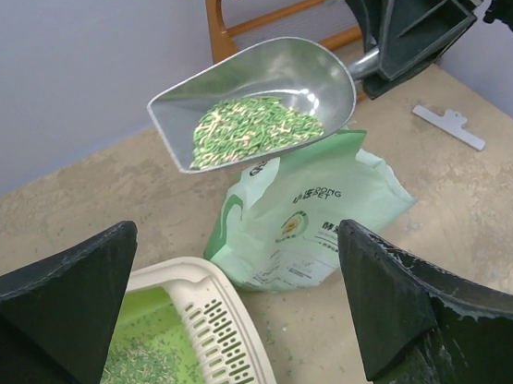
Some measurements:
**Say whether the litter box at pixel (215,348) is left of the gripper.**
Yes.

**Lateral shift needed to align the end effector with the light green printed plastic bag at pixel (273,242) (inches)?**
1.1 right

**How far to the side of the end effector does the metal scoop at pixel (298,71) lie (inches)?**
1.6 right

**What's the along-axis gap between the gripper tips and the metal scoop at pixel (298,71) (inches)? Number only.**
5.9

**Range to the light green printed plastic bag at pixel (273,242) (inches)? Number only.**
16.0

